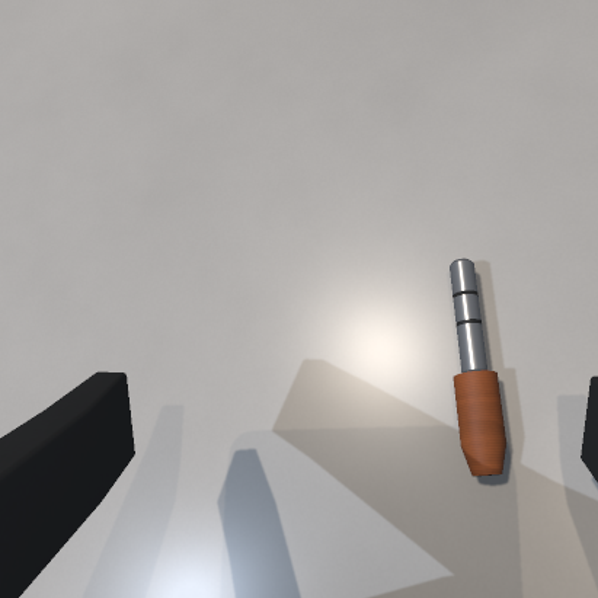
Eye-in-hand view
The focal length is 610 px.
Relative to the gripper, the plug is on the right.
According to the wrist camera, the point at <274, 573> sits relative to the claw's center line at 5.0 centimeters down.
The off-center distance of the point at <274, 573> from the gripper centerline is 2.1 centimeters left.
